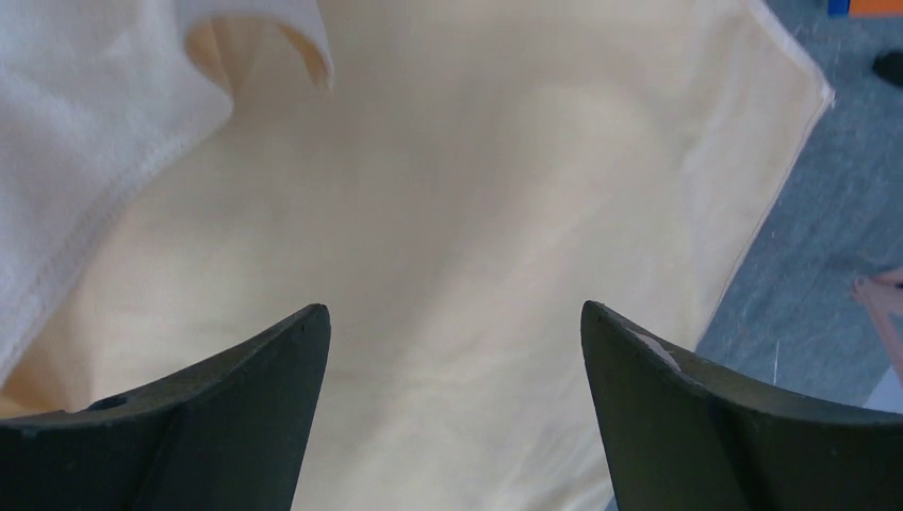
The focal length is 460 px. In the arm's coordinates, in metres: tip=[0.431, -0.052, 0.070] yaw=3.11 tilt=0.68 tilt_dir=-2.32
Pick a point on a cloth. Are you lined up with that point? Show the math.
Cloth: pixel (535, 165)
Going straight down, the gripper lands at: (388, 254)
Error right in the picture ≈ 0.074 m
Error up in the picture ≈ 0.031 m
Picture right, in the arm's axes = (cos(yaw), sin(yaw)) = (cos(3.11), sin(3.11)) = (-1.000, 0.032)
Picture up, in the arm's axes = (-sin(yaw), cos(yaw)) = (-0.032, -1.000)
Move = error right · picture right + error up · picture up = 0.074 · (-1.000, 0.032) + 0.031 · (-0.032, -1.000) = (-0.075, -0.029) m
Goal = tip + move = (0.431, -0.052) + (-0.075, -0.029) = (0.356, -0.081) m
Length of the move = √((-0.075)² + (-0.029)²) = 0.080 m
Lined up (within 0.02 m)? 0.080 ≥ 0.02, so no
